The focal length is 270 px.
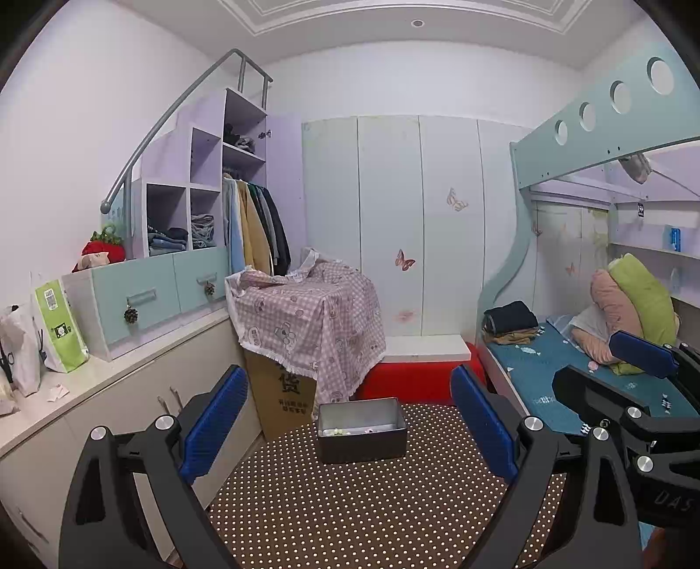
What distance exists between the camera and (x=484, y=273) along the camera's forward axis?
1.596 m

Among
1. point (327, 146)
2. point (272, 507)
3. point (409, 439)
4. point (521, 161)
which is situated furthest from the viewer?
point (327, 146)

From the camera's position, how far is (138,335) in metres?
0.704

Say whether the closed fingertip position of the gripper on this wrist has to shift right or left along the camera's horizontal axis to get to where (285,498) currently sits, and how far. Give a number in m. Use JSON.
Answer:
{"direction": "left", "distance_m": 0.098}

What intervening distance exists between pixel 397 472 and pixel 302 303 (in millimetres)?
769

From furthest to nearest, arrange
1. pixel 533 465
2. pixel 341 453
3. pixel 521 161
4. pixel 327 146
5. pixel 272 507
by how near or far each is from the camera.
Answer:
pixel 327 146
pixel 521 161
pixel 341 453
pixel 272 507
pixel 533 465

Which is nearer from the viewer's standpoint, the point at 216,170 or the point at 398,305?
the point at 216,170

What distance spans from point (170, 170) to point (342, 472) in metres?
1.286

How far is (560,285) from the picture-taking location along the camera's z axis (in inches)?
58.41

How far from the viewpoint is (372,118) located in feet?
4.920

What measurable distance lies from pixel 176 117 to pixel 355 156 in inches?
46.64

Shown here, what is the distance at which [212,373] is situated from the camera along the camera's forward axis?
956 mm

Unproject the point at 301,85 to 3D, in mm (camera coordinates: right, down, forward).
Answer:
(-361, -1504, 1503)

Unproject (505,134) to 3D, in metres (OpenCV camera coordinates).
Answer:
(1.025, -1.056, 1.351)

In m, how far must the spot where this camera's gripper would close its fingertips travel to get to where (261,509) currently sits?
0.343

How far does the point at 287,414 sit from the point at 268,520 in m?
0.997

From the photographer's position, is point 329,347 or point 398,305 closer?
point 329,347

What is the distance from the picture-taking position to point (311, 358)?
1024mm

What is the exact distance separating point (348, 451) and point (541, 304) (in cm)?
177.3

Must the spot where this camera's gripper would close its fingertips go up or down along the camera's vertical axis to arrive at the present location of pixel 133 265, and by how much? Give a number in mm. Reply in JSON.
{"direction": "up", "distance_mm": 131}

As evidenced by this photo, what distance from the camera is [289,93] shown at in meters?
1.531

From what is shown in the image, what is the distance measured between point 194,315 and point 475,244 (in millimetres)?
1601

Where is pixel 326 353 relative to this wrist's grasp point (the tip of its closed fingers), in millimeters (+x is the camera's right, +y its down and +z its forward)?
(-94, 187, 865)

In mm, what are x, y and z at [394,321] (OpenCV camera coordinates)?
(288, 182, 1774)

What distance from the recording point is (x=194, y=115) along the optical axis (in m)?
1.082

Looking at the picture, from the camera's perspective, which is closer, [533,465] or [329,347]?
[533,465]

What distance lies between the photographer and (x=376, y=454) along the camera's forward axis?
1.266 ft
